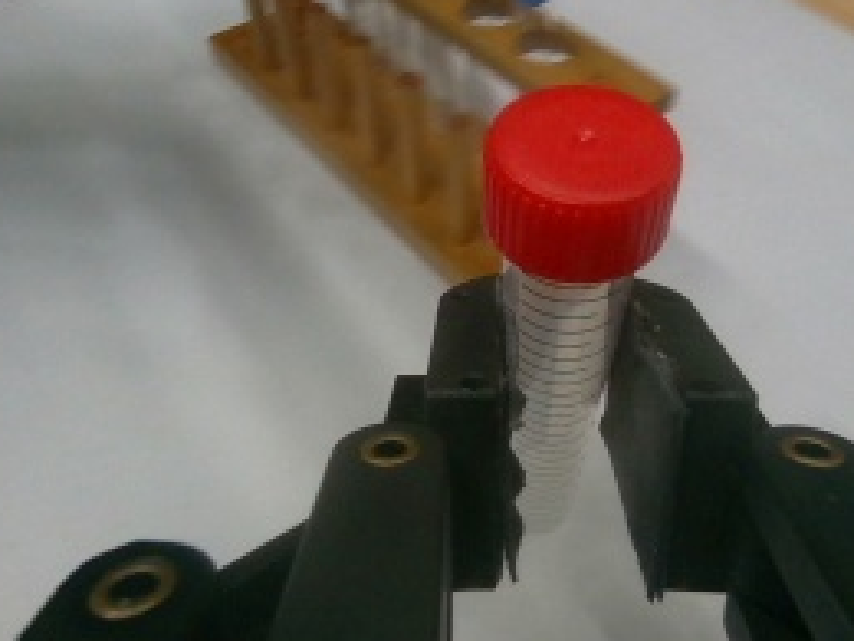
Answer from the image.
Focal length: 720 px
Please work out how wide the red cap @ <583, 156> is.

16 millimetres.

distance from camera to the red cap @ <583, 156>?

59 millimetres.

